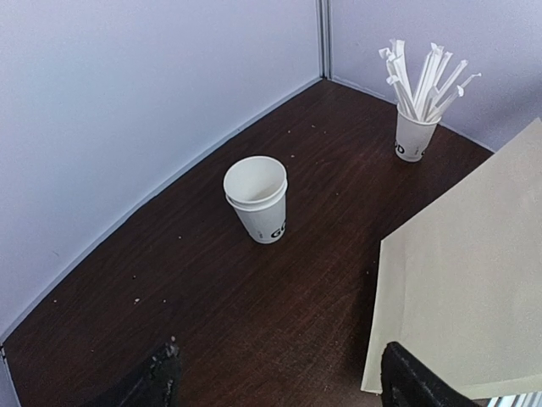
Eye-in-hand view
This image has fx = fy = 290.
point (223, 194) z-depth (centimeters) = 54.9
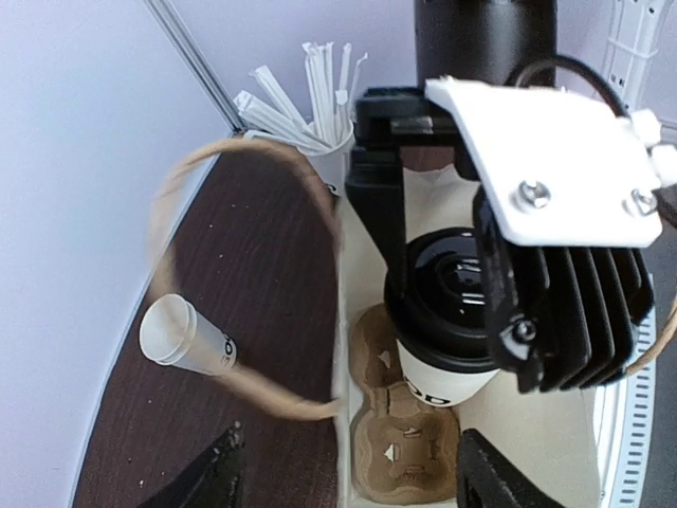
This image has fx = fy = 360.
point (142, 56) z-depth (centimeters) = 55.5
